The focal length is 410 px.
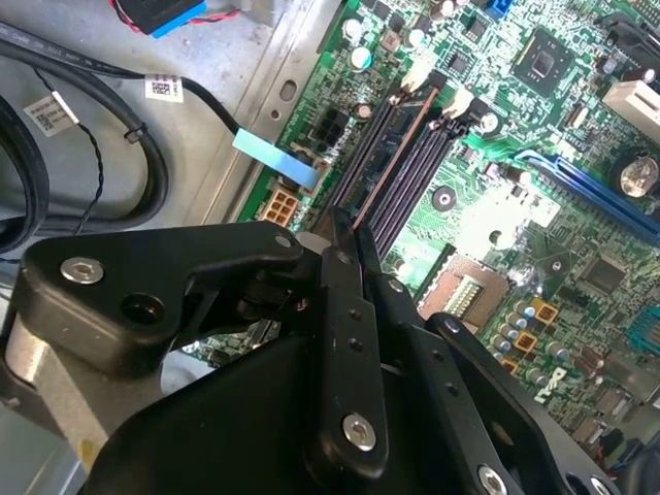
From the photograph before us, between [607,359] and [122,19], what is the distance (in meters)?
0.285

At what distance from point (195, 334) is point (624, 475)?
8.64 inches

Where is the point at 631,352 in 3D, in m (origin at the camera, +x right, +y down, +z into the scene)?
(0.171, 0.060, 0.229)

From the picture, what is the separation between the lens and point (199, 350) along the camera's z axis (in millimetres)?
195

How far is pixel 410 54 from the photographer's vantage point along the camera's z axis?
169 millimetres

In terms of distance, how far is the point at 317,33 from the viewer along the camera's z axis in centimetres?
17.2

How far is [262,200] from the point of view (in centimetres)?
17.8

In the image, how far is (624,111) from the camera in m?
0.184

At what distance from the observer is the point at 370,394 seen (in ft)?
0.233

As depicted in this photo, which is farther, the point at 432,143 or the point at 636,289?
the point at 636,289

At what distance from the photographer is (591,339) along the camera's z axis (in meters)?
0.231

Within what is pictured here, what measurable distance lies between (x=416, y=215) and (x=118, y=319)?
151 mm

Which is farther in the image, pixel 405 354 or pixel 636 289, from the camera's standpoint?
pixel 636 289

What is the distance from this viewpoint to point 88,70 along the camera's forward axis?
0.485 feet

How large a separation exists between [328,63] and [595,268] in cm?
17.3

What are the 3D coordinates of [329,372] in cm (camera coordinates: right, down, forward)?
(0.0, 2.2, 7.2)

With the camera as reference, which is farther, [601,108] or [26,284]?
[601,108]

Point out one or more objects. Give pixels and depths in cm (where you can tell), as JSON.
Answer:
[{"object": "ram", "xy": [397, 155], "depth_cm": 17.5}, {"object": "blue-tipped cable", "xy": [273, 155]}]
